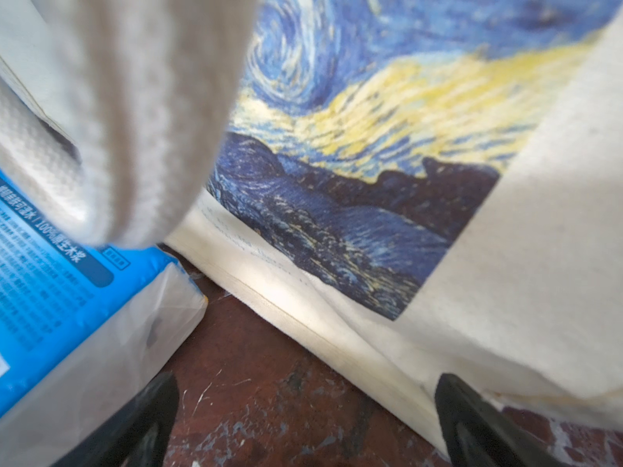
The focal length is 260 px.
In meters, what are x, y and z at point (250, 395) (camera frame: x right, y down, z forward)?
(-0.035, 0.088, 0.151)

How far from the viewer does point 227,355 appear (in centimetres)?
16.2

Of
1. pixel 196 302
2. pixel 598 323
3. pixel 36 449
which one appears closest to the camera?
pixel 598 323

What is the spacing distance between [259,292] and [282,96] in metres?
0.119

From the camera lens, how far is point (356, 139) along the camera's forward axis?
0.075m

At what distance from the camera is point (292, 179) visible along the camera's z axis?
0.095m

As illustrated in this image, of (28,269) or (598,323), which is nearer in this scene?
(598,323)

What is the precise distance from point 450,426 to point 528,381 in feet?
0.091

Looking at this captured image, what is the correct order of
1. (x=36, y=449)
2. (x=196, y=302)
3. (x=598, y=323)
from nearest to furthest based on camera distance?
1. (x=598, y=323)
2. (x=36, y=449)
3. (x=196, y=302)

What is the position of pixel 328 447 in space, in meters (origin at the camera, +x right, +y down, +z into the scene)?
(0.009, 0.107, 0.140)

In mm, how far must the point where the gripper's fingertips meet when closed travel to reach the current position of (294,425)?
70

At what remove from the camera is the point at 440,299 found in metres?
0.082

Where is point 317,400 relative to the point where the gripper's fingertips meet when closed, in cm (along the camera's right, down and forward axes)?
(0.5, 3.9, 5.7)

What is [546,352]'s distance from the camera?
0.240 ft

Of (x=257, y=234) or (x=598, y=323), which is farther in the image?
(x=257, y=234)

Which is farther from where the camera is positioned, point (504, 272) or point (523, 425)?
point (523, 425)

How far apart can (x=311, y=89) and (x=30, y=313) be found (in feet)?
0.422

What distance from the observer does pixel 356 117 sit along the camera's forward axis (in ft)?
0.235

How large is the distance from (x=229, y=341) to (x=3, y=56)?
0.208m

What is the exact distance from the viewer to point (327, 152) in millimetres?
82

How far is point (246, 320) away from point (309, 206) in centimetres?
11.2

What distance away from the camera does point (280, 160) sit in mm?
94

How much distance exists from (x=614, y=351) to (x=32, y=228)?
21.2cm

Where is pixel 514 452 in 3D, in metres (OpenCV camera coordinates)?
(0.047, 0.047, 0.062)

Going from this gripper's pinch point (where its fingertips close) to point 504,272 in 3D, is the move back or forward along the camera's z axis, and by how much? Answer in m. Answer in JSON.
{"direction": "back", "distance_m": 0.029}

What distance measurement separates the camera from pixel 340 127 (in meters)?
0.076

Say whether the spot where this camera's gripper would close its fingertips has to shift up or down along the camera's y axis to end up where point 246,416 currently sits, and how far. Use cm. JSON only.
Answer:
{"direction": "down", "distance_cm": 4.4}
